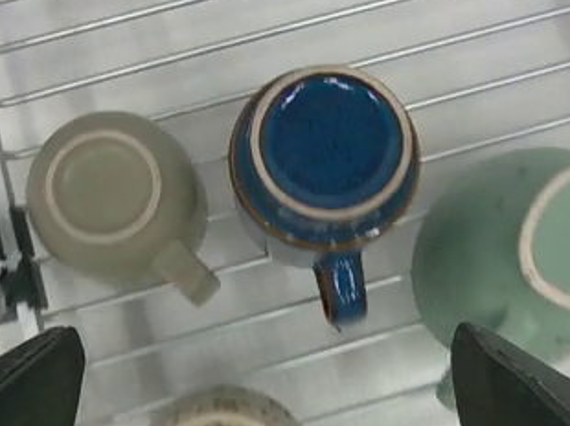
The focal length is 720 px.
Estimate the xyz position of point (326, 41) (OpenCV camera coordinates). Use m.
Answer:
(0.020, -0.085, 0.363)

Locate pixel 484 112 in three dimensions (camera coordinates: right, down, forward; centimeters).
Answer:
(9.8, -4.9, 36.0)

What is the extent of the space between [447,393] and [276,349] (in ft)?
0.311

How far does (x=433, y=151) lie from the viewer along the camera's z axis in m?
0.356

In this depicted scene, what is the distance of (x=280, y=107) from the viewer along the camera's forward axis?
227 mm

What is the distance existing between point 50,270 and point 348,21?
191mm

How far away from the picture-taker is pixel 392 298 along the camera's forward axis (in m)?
0.342

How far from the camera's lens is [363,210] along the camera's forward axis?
223mm

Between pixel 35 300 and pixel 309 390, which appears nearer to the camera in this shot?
pixel 35 300

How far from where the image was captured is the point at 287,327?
1.106 ft

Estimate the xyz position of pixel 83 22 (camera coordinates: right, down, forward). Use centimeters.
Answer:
(-10.0, -9.4, 35.8)

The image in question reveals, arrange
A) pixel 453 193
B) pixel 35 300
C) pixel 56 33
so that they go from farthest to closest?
pixel 56 33 → pixel 453 193 → pixel 35 300

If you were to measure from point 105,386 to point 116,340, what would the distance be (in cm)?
2.2

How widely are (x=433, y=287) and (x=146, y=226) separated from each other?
11.4 cm

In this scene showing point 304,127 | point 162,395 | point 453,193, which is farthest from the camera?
point 162,395

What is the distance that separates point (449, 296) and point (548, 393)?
169mm

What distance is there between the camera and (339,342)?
0.337 metres

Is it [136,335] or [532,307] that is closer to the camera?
[532,307]

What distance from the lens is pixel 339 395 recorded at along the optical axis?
0.332 metres

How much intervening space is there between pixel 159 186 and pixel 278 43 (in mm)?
143

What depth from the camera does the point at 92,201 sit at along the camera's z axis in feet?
0.808

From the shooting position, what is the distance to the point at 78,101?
35.2cm

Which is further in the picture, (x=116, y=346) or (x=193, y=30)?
(x=193, y=30)
